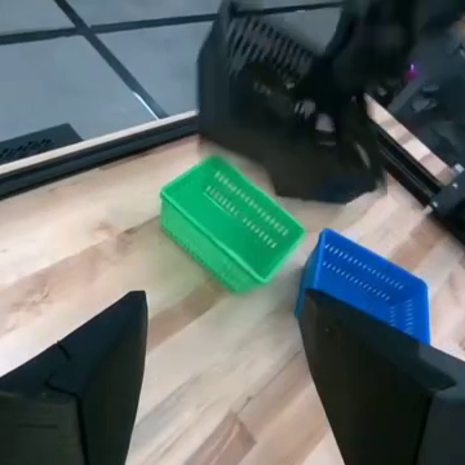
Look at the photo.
* **the black basket at x=260, y=62 in-plane gripper correction (millimetres; positive means right and down):** 47, -72
* **the green basket at x=227, y=224 lateral position vs fingertips (millimetres; count right as positive):** 45
* **the green basket at x=227, y=224 offset from the fingertips along pointing direction (millimetres):** 425
